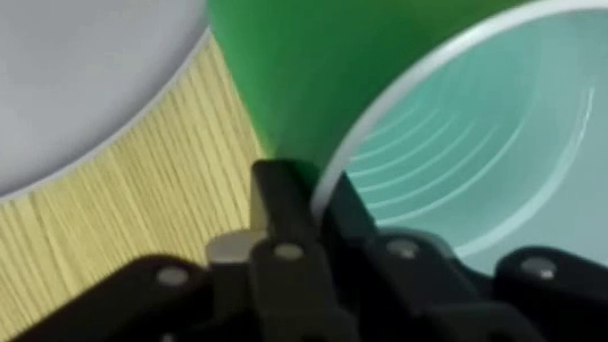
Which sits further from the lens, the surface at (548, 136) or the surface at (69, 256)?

The surface at (69, 256), it's more distant.

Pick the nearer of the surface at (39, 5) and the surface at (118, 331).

The surface at (118, 331) is nearer.

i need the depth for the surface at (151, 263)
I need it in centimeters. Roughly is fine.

Maybe 12 centimeters.

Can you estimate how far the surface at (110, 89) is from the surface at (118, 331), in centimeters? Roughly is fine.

Somewhere around 21 centimeters.

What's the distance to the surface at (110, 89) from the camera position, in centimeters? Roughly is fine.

Roughly 31 centimeters.

